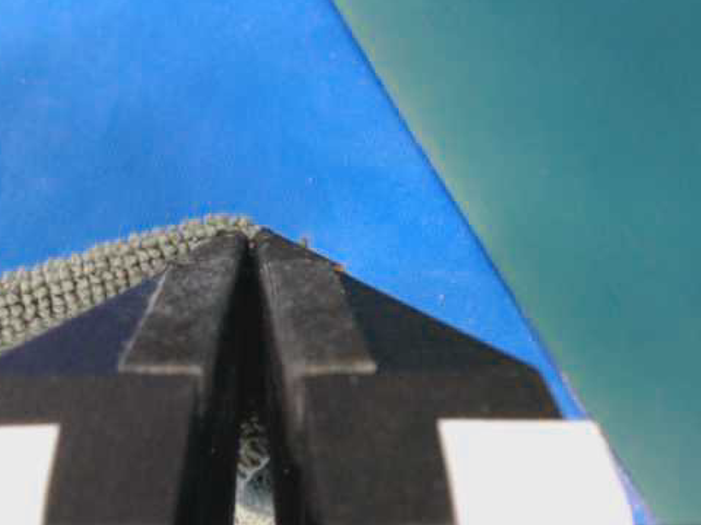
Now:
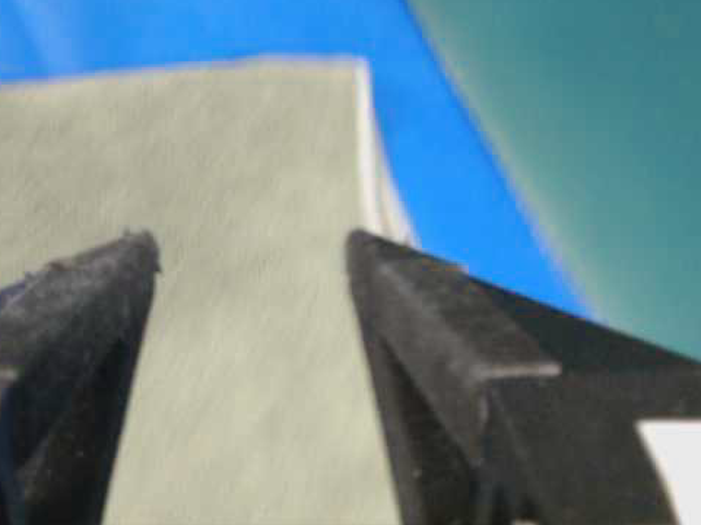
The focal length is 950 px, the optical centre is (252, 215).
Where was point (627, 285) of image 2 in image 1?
[632, 413]
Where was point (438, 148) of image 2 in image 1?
[376, 249]
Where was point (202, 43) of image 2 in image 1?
[49, 151]
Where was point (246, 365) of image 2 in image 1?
out of view
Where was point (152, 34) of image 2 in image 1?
out of view
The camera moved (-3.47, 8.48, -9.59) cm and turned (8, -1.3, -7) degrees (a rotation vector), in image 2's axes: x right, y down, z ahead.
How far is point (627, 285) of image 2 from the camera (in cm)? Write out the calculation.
Match in image 1: (632, 413)
Lens distortion: small
With the camera's turn undone = (632, 413) rotated by (-8, 1.3, 7) degrees = (638, 608)
Shift in y = 608 - 285 = 323 px
Pixels from centre = 608 - 215 = 393 px
Depth = (focal length · move down - pixels from centre · move ahead) / shift = (950 · 8.48 - 393 · (-9.59)) / 323 = (8056 - (-3768.87)) / 323 = 11824.87 / 323 = 36.6 cm
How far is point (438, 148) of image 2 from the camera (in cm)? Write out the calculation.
Match in image 1: (376, 249)
Lens distortion: small
With the camera's turn undone = (376, 249) rotated by (-8, 1.3, 7) degrees = (387, 400)
Shift in y = 400 - 148 = 252 px
Pixels from centre = 400 - 215 = 185 px
Depth = (focal length · move down - pixels from centre · move ahead) / shift = (950 · 8.48 - 185 · (-9.59)) / 252 = (8056 - (-1774.15)) / 252 = 9830.15 / 252 = 39.0 cm
